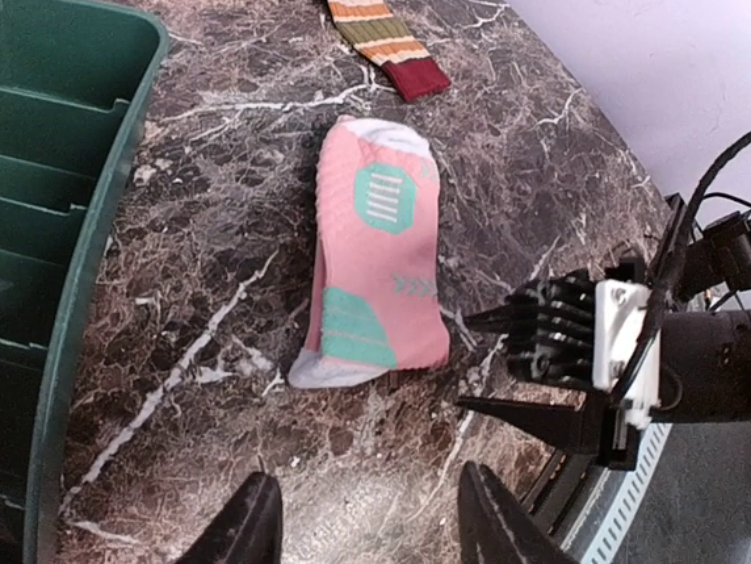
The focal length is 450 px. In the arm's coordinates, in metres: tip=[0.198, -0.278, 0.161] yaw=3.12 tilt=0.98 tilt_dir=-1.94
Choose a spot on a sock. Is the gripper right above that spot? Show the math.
Sock: pixel (376, 320)
Spot straight below the gripper: (241, 471)
Offset right in the picture ≈ 0.068 m
Offset up in the picture ≈ 0.087 m
Picture right, in the arm's axes = (cos(yaw), sin(yaw)) = (cos(3.12), sin(3.12)) = (-1.000, 0.022)
Picture up, in the arm's axes = (-sin(yaw), cos(yaw)) = (-0.022, -1.000)
Move = offset right × picture right + offset up × picture up = 0.068 × (-1.000, 0.022) + 0.087 × (-0.022, -1.000) = (-0.070, -0.086) m
Goal = tip + move = (0.198, -0.278) + (-0.070, -0.086) = (0.128, -0.364) m
Length of the move = √((-0.070)² + (-0.086)²) = 0.111 m
Lined up (within 0.02 m)? 0.111 ≥ 0.02, so no
